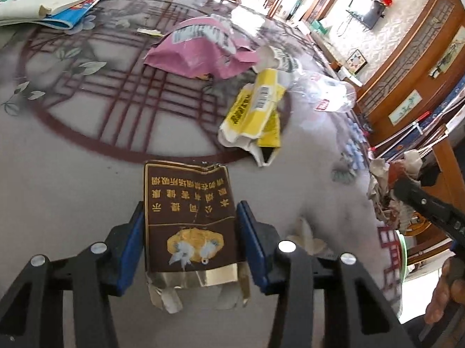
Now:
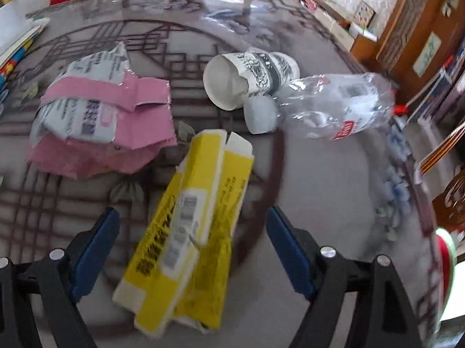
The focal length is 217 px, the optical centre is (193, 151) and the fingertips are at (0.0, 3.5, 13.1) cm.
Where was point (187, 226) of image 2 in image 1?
[266, 95]
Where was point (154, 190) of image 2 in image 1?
[228, 96]
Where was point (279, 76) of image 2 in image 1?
[292, 66]
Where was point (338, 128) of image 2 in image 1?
[320, 101]
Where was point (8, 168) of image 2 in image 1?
[113, 58]
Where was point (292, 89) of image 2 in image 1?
[300, 74]
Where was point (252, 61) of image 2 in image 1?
[281, 53]
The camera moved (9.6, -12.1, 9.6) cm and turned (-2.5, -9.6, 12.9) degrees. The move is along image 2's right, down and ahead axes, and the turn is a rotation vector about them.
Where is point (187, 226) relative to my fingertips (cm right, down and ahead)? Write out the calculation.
Match in image 1: (266, 95)
Lens distortion: too large to triangulate
Depth ≈ 9.6 cm
Right of the camera = (x - centre x) · depth / focal length = (187 - 193) · 9.6 / 217 = -0.3 cm
Down from the camera = (y - centre y) · depth / focal length = (226 - 151) · 9.6 / 217 = 3.3 cm
Offset = (right, down, depth) - fingertips = (-0.3, 3.3, 9.6) - (0.0, 3.5, 13.1) = (-0.3, -0.2, -3.5) cm
Would the fingertips close on that exact spot? maybe
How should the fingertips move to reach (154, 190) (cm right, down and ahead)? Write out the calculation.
Match in image 1: (228, 96)
Lens distortion: small
Corrected for the turn = (228, 96) rotated by (2.5, 9.6, -12.9) degrees = (252, 73)
Disparity in y = 73 - 190 = -117 px
Pixels from centre = 73 - 151 = -78 px
Depth = (focal length · move down - pixels from centre · move ahead) / disparity = (217 · (-12.1) - (-78) · 9.6) / (-117) = (-2625.7 - (-748.8)) / (-117) = -1876.9 / (-117) = 16.0 cm
Right of the camera = (x - centre x) · depth / focal length = (154 - 193) · 16.0 / 217 = -2.9 cm
Down from the camera = (y - centre y) · depth / focal length = (190 - 151) · 16.0 / 217 = 2.9 cm
Offset = (right, down, depth) - fingertips = (-2.9, 2.9, 16.0) - (0.0, 3.5, 13.1) = (-2.9, -0.6, 2.9) cm
Would the fingertips close on that exact spot? no
